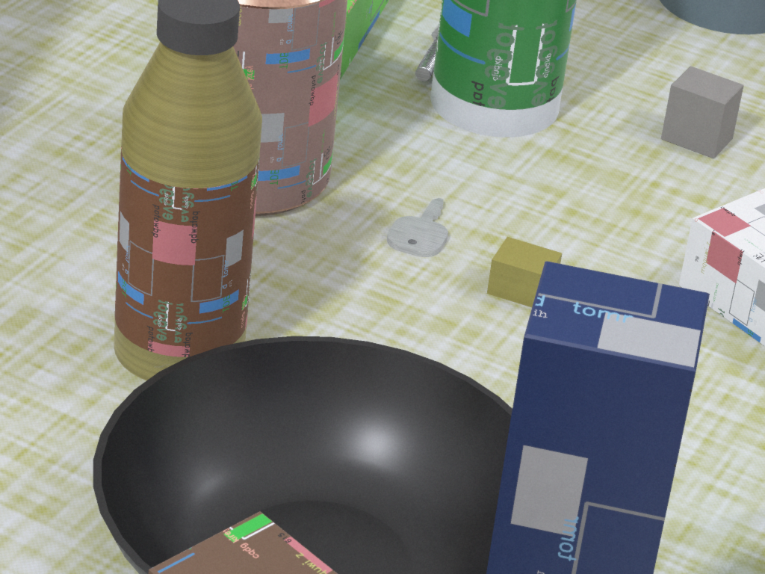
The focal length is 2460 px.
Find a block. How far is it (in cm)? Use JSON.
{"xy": [701, 111], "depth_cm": 113.5}
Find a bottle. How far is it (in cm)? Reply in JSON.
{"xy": [187, 192], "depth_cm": 91.4}
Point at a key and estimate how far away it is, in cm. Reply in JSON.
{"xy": [419, 232], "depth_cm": 106.6}
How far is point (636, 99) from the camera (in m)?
1.183
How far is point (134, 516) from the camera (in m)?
0.867
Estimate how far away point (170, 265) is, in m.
0.934
